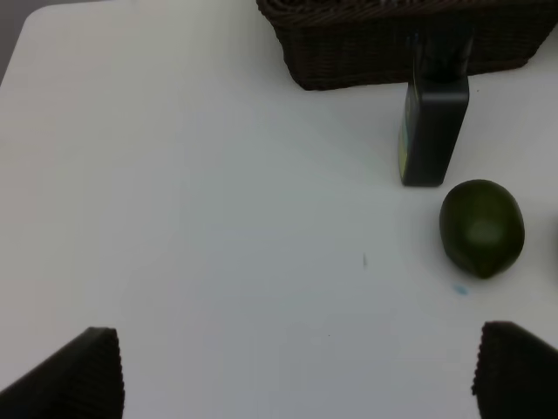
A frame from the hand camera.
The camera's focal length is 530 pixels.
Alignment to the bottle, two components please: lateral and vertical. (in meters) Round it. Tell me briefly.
Adjust 0.10 m right and 0.00 m up.
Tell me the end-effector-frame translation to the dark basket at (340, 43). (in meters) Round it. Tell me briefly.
Travel 0.05 m right, 0.03 m up and 0.38 m forward.
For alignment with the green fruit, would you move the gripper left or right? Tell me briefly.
I'm going with right.
